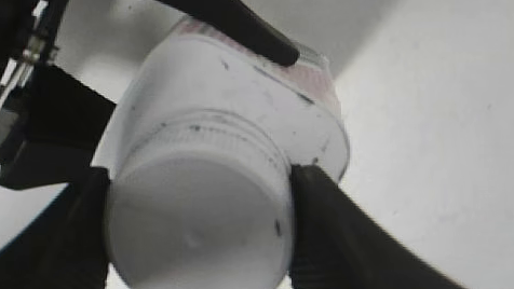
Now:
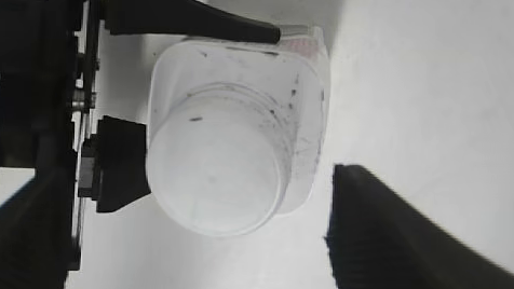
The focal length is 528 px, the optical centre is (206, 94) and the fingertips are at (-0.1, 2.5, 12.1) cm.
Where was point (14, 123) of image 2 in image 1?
out of view
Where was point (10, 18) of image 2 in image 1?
out of view
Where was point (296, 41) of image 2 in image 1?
[311, 72]
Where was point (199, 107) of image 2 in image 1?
[208, 149]
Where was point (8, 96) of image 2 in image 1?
out of view
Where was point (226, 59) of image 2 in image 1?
[250, 84]
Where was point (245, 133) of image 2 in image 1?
[256, 204]
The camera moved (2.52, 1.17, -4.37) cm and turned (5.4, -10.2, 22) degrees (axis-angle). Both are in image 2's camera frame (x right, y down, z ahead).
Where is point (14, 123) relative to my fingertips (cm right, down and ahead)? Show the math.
Match in image 1: out of view, so can't triangulate
Depth by eye ≈ 16.8 cm
Right of the camera = (x - centre x) × depth / focal length = (14 - 206) × 16.8 / 528 = -6.1 cm
Down from the camera = (y - centre y) × depth / focal length = (123 - 94) × 16.8 / 528 = 0.9 cm
Offset = (right, down, depth) - fingertips = (-6.1, 0.9, 16.8) - (-0.1, 2.5, 12.1) = (-6.0, -1.6, 4.7) cm
Between the fingers? no
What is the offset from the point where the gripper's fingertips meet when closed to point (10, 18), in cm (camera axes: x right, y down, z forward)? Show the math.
Match in image 1: out of view, so can't triangulate
Depth by eye ≈ 17.2 cm
Right of the camera = (x - centre x) × depth / focal length = (10 - 206) × 17.2 / 528 = -6.4 cm
Down from the camera = (y - centre y) × depth / focal length = (18 - 94) × 17.2 / 528 = -2.5 cm
Offset = (right, down, depth) - fingertips = (-6.4, -2.5, 17.2) - (-0.1, 2.5, 12.1) = (-6.3, -5.0, 5.1) cm
Between the fingers? no
